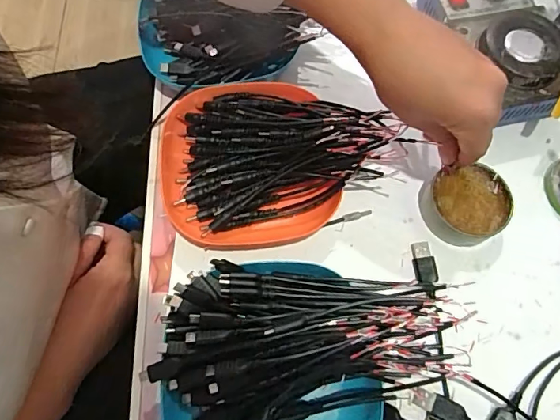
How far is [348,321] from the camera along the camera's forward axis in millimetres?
297

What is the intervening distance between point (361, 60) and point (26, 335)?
0.884 feet

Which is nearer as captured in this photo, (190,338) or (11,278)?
(11,278)

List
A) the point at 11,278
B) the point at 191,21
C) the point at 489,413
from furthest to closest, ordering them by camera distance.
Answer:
the point at 191,21
the point at 489,413
the point at 11,278

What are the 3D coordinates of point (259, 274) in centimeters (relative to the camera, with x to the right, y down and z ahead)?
(-1.4, 4.4, 31.2)

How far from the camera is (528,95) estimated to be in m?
0.361

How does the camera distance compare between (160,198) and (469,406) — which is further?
(160,198)

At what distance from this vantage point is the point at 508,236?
36.3 cm

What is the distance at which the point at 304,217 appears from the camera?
0.357 metres

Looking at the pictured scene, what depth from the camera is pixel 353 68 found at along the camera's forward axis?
1.358ft

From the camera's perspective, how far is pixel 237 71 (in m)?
0.388

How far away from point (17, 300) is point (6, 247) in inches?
1.36

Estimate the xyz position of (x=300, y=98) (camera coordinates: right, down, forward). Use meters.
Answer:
(0.017, -0.095, 0.368)

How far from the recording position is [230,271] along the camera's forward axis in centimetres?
31.3

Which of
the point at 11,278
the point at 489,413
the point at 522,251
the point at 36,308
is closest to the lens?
the point at 11,278

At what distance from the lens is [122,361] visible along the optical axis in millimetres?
409

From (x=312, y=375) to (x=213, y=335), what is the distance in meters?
0.068

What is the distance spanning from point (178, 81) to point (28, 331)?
230 mm

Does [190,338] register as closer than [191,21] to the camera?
Yes

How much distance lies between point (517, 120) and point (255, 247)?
261 mm

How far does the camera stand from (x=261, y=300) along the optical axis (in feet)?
0.992

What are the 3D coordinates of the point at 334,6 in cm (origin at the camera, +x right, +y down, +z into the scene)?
(3.3, -12.5, 26.4)

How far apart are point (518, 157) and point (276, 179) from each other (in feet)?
0.721
